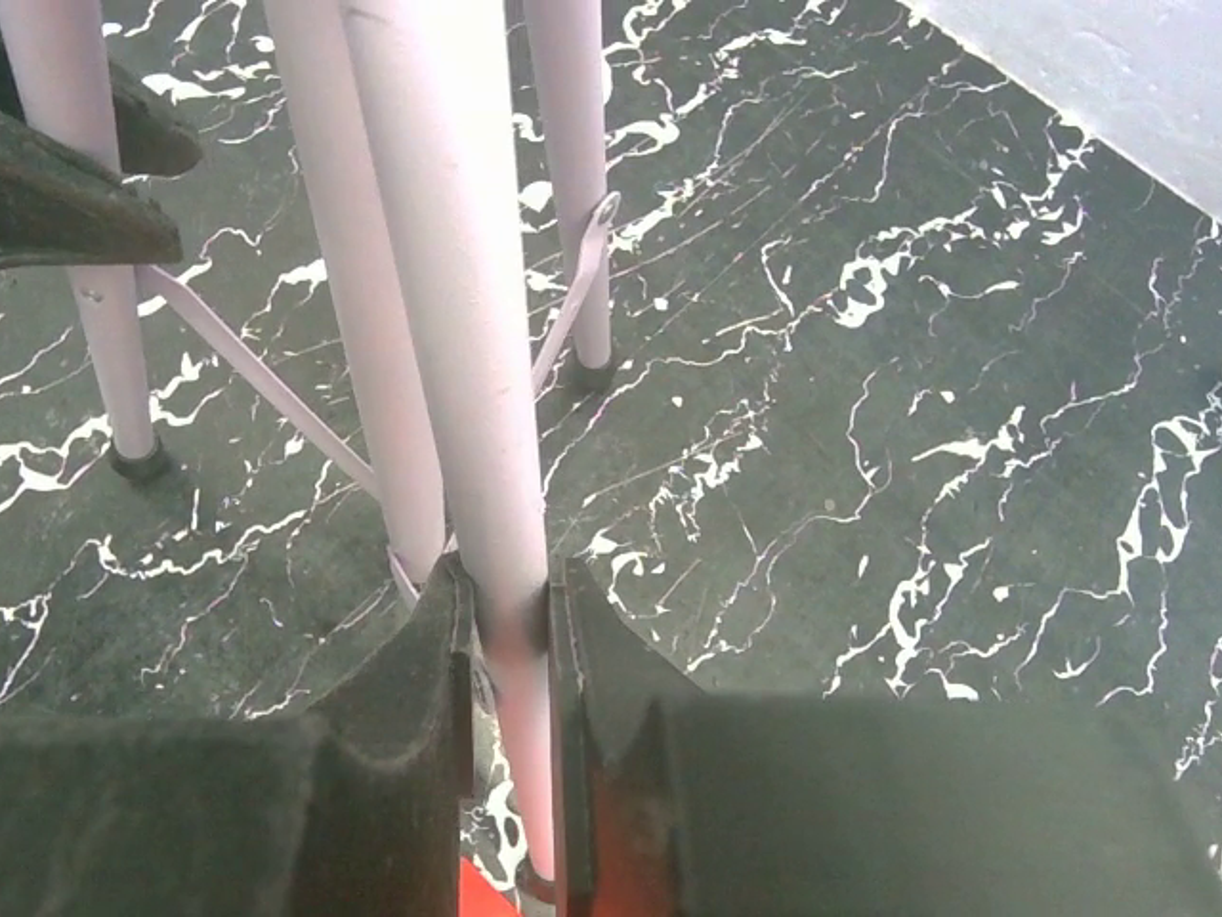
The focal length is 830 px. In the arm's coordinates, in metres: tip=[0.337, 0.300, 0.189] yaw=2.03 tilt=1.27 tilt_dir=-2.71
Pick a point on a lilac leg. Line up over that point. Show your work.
Lilac leg: at (422, 42)
Spot straight below the gripper: (523, 572)
Offset right in the image: about -0.017 m
Offset up in the image: about 0.020 m
Image right, in the arm's axes = (cos(yaw), sin(yaw)) = (cos(2.03), sin(2.03)) = (-0.443, 0.896)
Image up, in the arm's axes = (-sin(yaw), cos(yaw)) = (-0.896, -0.443)
Move = offset right * image right + offset up * image up = -0.017 * (-0.443, 0.896) + 0.020 * (-0.896, -0.443) = (-0.010, -0.024) m
Goal = tip + move = (0.337, 0.300) + (-0.010, -0.024) = (0.327, 0.276) m
Distance to move = sqrt((-0.010)^2 + (-0.024)^2) = 0.026 m
Lined up already (within 0.02 m)? 0.026 >= 0.02, so no
